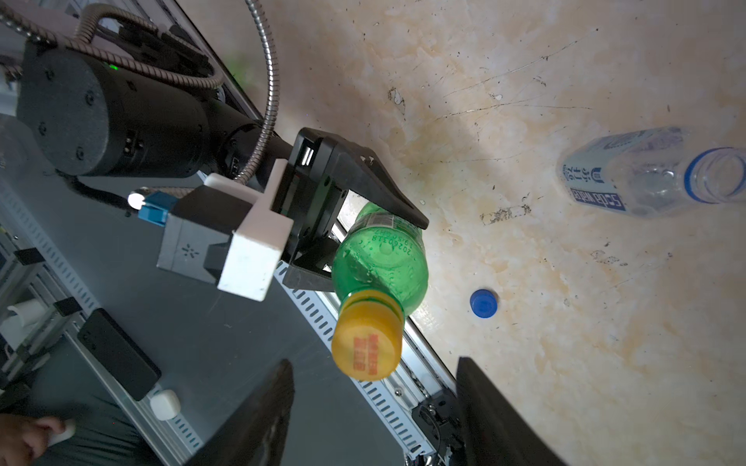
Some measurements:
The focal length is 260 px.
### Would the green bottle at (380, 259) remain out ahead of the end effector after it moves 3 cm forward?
Yes.

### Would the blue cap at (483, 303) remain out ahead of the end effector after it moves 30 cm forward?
No.

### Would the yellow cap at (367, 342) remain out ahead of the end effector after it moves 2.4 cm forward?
No.

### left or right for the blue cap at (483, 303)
Right.

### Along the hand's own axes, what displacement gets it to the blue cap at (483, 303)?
13.6 cm to the right / 14.1 cm down / 19.9 cm forward.

